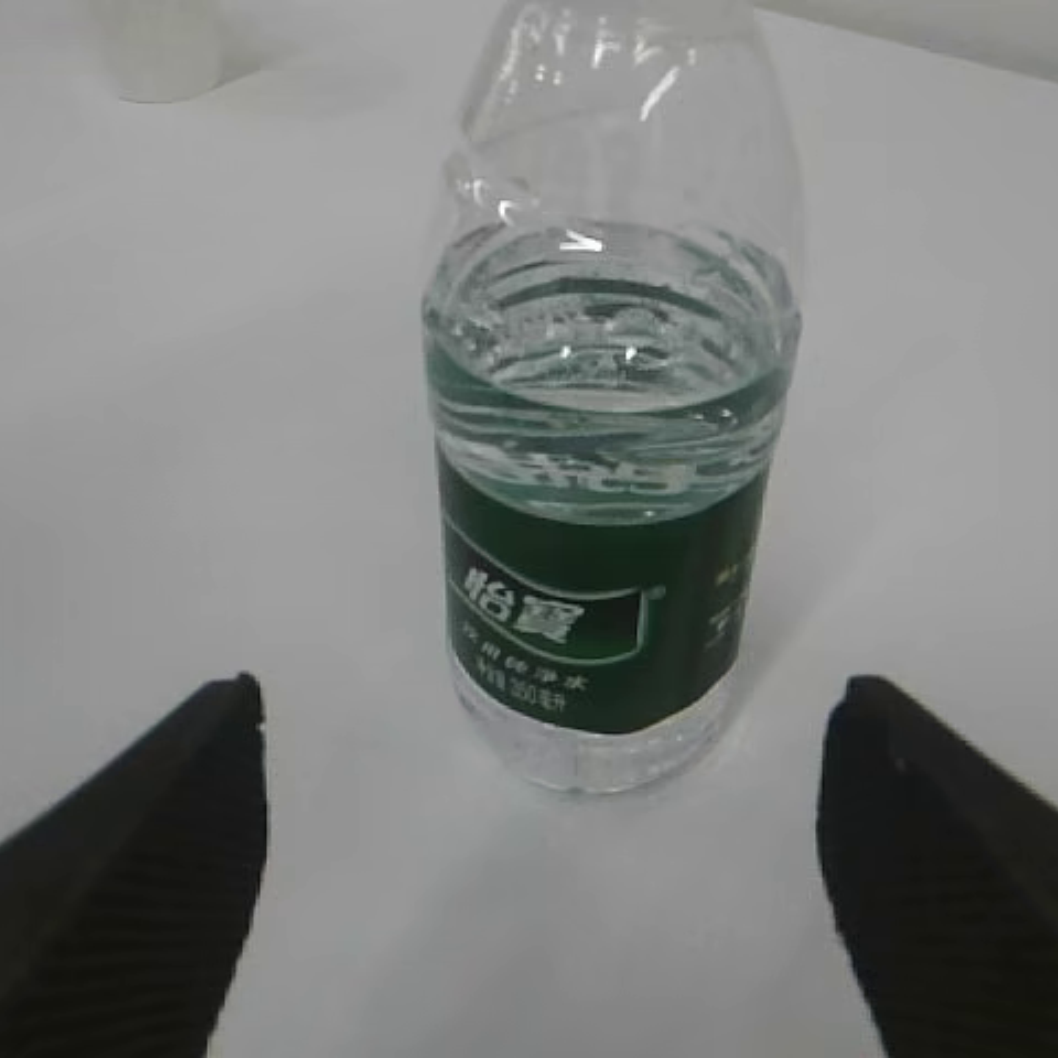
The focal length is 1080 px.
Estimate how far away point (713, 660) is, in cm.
19.9
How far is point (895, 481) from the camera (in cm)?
28.9
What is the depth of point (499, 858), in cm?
20.9
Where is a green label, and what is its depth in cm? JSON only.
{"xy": [598, 629], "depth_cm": 18.1}
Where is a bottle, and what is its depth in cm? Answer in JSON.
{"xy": [613, 320], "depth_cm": 15.0}
